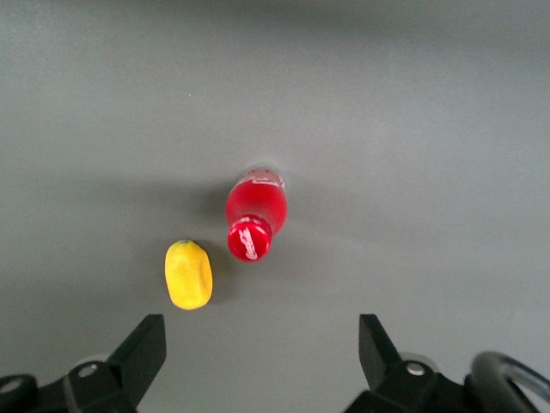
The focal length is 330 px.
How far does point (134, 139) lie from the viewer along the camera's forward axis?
0.357 meters

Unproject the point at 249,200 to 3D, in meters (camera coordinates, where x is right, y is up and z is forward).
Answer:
(-0.021, 0.005, 0.238)

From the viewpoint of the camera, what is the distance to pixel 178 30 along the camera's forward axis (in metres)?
0.332

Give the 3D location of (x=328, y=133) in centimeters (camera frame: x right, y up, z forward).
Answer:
(5.4, 8.0, 36.0)

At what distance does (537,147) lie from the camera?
36.8 centimetres

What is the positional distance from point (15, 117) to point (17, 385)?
0.363 m

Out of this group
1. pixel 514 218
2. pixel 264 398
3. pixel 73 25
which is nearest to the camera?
pixel 73 25

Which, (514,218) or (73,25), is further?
(514,218)

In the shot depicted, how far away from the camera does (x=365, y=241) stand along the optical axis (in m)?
0.392

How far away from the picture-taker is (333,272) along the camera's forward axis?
0.401 meters

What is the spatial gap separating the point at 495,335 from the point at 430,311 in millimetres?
99

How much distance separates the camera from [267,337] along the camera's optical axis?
423 mm

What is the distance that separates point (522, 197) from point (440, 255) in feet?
0.376

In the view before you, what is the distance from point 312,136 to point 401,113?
99mm

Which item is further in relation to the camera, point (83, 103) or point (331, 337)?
point (331, 337)

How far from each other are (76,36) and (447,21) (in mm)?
376

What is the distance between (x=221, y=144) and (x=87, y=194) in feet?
0.535

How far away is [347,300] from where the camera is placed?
0.412m

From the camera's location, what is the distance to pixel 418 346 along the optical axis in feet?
1.414

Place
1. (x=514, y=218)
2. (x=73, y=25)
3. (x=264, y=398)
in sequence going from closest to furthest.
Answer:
(x=73, y=25), (x=514, y=218), (x=264, y=398)

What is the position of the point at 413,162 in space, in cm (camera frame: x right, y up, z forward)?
(15.1, 5.0, 36.9)

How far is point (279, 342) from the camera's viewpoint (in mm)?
425

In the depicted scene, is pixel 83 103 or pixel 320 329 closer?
pixel 83 103
